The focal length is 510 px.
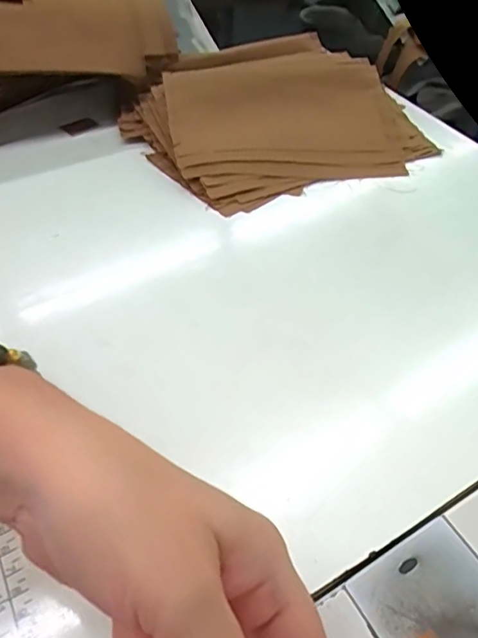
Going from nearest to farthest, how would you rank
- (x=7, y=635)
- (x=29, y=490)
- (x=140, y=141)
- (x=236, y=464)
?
(x=29, y=490)
(x=7, y=635)
(x=140, y=141)
(x=236, y=464)

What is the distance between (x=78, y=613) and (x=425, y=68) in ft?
4.412

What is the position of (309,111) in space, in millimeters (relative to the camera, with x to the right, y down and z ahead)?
(65, -189, 466)

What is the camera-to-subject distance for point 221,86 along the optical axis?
47.1cm

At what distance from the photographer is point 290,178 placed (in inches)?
17.18

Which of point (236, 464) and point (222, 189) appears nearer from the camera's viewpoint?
point (222, 189)

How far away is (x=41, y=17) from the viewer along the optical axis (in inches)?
18.54

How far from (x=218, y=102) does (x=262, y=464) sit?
370mm

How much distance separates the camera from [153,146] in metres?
0.468

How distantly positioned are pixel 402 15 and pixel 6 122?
2.427ft

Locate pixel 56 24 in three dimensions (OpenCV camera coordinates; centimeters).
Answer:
(-17.1, -27.5, 47.9)

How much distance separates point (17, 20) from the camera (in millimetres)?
461

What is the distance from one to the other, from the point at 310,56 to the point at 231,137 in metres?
0.143

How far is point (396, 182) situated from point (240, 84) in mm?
170

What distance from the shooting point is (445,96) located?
126.4 cm

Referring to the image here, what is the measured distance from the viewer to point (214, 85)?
0.472 m

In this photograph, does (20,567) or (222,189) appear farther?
(222,189)

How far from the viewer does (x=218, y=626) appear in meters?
0.157

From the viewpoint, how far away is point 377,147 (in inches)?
18.47

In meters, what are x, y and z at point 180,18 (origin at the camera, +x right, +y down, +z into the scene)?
(-0.087, -0.446, 0.761)

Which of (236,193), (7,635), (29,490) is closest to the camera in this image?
(29,490)

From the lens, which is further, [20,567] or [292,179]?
[292,179]

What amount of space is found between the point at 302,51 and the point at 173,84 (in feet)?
0.502
